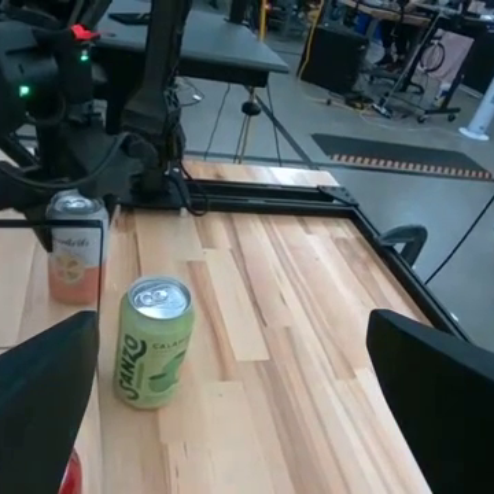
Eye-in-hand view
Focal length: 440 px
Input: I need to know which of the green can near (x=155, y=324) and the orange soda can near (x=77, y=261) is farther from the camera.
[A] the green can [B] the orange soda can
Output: B
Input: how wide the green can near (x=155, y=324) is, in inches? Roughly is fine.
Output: 2 inches
